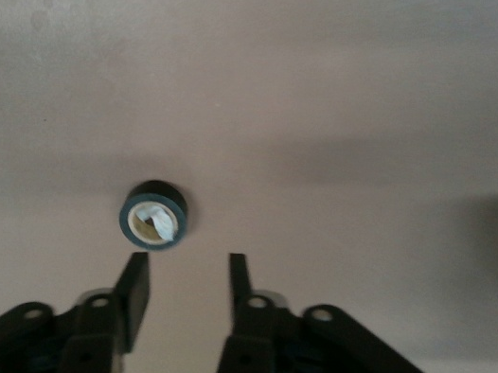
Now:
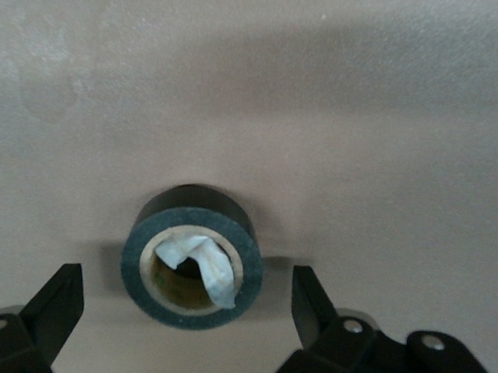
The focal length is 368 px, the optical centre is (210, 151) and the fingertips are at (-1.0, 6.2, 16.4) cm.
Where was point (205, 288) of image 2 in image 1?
[157, 231]
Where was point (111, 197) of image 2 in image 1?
[114, 184]
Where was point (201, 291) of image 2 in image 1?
[156, 234]
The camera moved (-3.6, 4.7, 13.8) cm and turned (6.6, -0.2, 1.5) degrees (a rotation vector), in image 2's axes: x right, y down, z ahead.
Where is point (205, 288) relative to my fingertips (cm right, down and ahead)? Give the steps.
Same point in image 1: (157, 231)
Lens distortion: small
Without the rotation = (157, 231) rotated by (-6.6, 0.2, -1.5) degrees = (159, 278)
Disparity in x = 159 - 205 = -46 px
Pixels from centre = 159 - 210 = -51 px
Depth = (focal length * move right - pixels from centre * move ahead) / disparity = (368 * (-3.6) - (-51) * 13.8) / (-46) = (-1324.8 - (-703.8)) / (-46) = -621 / (-46) = 13.5 cm
Right of the camera = (x - centre x) * depth / focal length = (205 - 210) * 13.5 / 368 = -0.2 cm
Down from the camera = (y - centre y) * depth / focal length = (288 - 151) * 13.5 / 368 = 5.0 cm
From the fingertips = (right, down, depth) - fingertips = (-0.2, 5.0, 13.5) - (-1.0, 6.2, 16.4) = (0.8, -1.2, -2.9) cm
Would the fingertips close on that exact spot? maybe
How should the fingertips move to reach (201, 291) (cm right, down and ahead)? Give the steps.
Same point in image 1: (156, 234)
Lens distortion: small
Without the rotation = (156, 234) rotated by (-6.6, 0.2, -1.5) degrees = (158, 281)
Disparity in x = 158 - 201 = -43 px
Pixels from centre = 158 - 210 = -52 px
Depth = (focal length * move right - pixels from centre * move ahead) / disparity = (368 * (-3.6) - (-52) * 13.8) / (-43) = (-1324.8 - (-717.6)) / (-43) = -607.2 / (-43) = 14.1 cm
Right of the camera = (x - centre x) * depth / focal length = (201 - 210) * 14.1 / 368 = -0.3 cm
Down from the camera = (y - centre y) * depth / focal length = (291 - 151) * 14.1 / 368 = 5.4 cm
From the fingertips = (right, down, depth) - fingertips = (-0.3, 5.4, 14.1) - (-1.0, 6.2, 16.4) = (0.7, -0.8, -2.3) cm
Would the fingertips close on that exact spot? maybe
